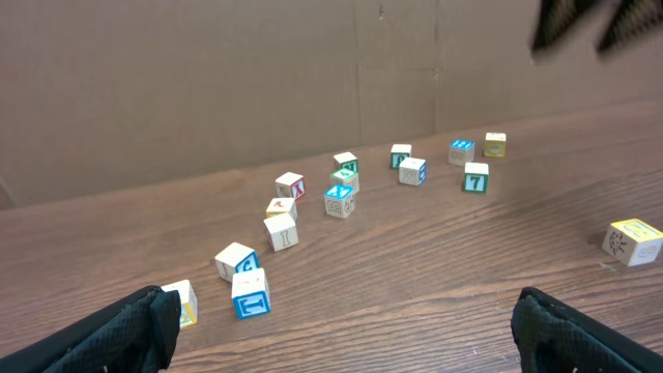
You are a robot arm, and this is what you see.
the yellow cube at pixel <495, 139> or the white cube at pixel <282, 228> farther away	The yellow cube
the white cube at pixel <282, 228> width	3.3 cm
